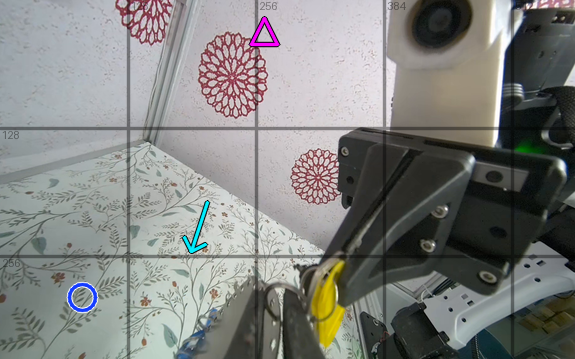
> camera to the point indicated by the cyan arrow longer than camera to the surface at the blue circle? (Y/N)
Y
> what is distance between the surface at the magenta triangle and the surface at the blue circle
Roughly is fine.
63 centimetres
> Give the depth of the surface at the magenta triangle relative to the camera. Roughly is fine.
55 centimetres
